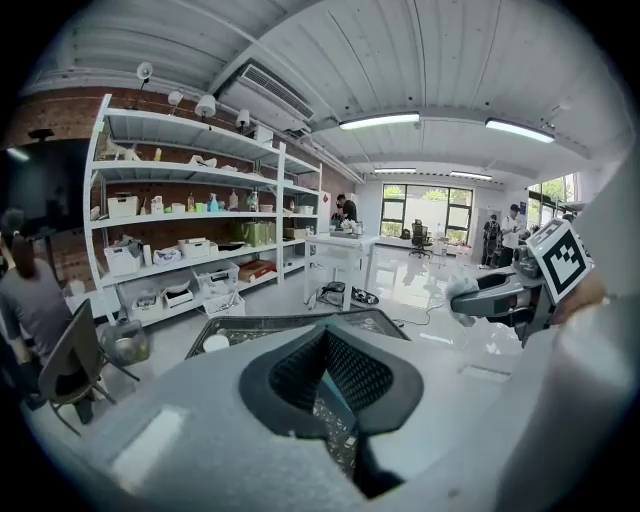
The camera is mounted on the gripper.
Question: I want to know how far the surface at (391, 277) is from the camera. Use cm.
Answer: 255.6

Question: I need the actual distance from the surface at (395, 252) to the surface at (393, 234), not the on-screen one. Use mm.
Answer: 1011

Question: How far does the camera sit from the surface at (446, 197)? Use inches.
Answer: 166.4

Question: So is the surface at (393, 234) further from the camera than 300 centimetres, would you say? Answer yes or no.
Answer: yes

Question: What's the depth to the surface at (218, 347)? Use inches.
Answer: 9.7

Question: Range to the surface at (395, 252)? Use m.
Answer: 4.592

